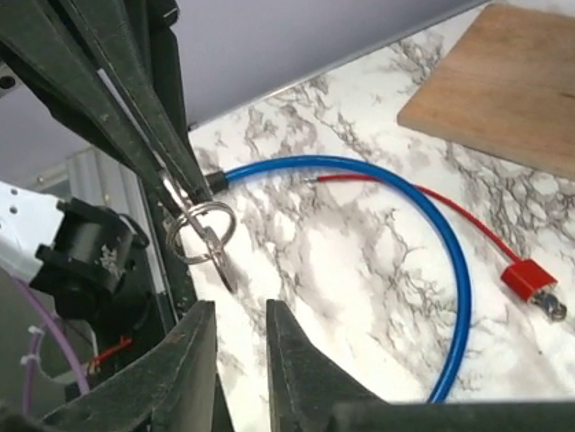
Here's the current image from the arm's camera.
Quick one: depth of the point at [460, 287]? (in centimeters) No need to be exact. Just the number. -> 48
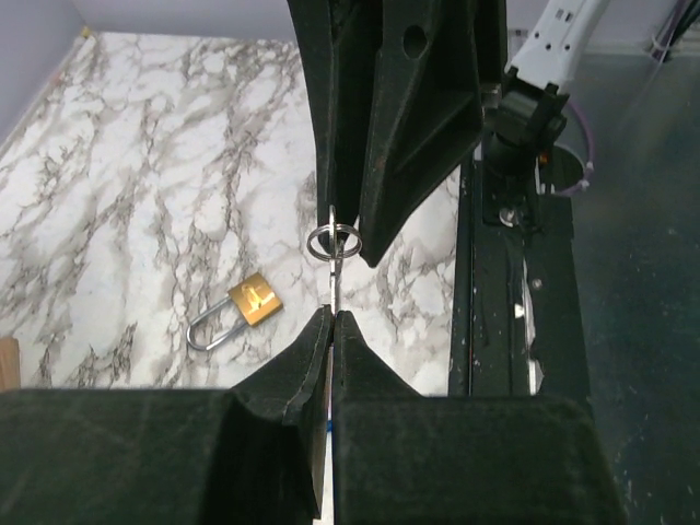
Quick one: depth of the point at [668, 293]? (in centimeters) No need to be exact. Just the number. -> 50
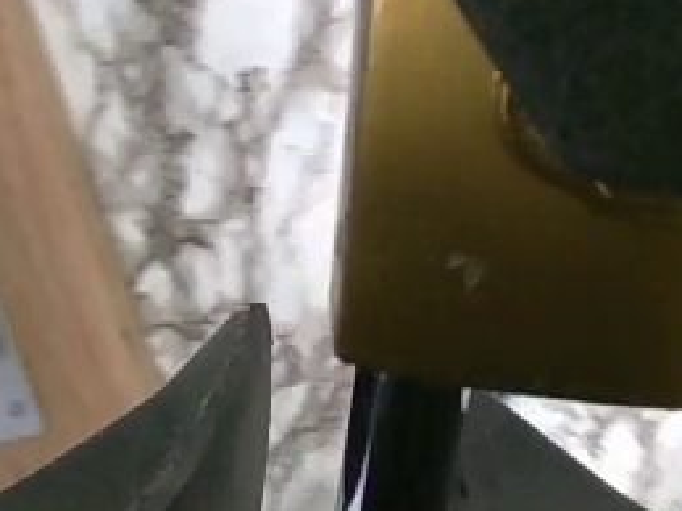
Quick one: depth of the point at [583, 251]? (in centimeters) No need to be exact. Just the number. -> 6
